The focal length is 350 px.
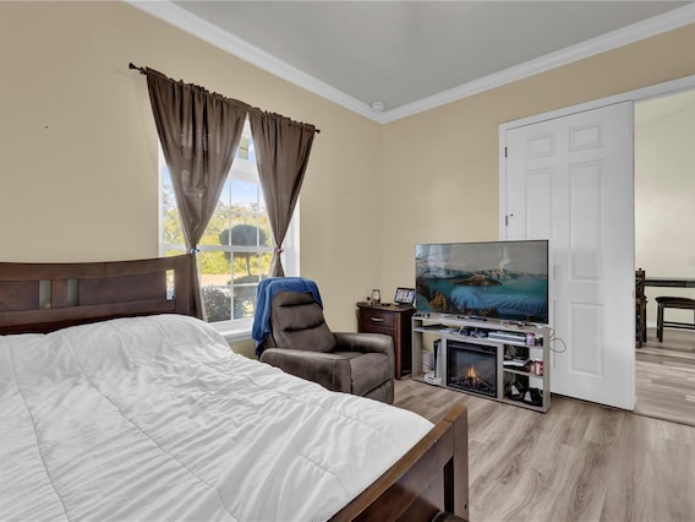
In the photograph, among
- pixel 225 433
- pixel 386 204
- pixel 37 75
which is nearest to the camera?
pixel 225 433

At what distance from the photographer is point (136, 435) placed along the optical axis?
104 cm

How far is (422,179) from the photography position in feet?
12.9

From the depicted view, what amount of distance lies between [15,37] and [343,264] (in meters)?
2.88

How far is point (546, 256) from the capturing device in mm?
2802

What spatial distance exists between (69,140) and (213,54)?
126cm

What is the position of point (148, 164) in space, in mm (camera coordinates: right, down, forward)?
(-1348, -650, 2357)

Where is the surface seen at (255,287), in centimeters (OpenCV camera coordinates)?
(-82, 23, 311)

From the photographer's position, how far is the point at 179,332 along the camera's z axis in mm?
1957

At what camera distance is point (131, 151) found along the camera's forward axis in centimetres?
228

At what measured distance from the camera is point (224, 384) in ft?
4.85

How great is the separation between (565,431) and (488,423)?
19.3 inches

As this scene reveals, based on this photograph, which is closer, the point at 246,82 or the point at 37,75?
the point at 37,75

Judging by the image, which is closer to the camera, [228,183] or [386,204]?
[228,183]

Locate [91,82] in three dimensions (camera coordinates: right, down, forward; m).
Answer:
(-1.55, -1.08, 2.10)

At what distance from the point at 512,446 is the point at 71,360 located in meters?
2.50

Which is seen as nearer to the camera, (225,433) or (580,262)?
(225,433)

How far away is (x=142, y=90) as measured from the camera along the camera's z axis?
2.31 meters

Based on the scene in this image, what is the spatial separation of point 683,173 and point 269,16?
6.29 m

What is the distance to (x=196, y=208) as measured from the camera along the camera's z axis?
8.15 feet

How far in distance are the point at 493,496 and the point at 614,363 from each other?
1.74m

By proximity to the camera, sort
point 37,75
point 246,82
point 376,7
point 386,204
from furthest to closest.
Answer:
point 386,204 → point 246,82 → point 376,7 → point 37,75

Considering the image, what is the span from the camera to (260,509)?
728mm
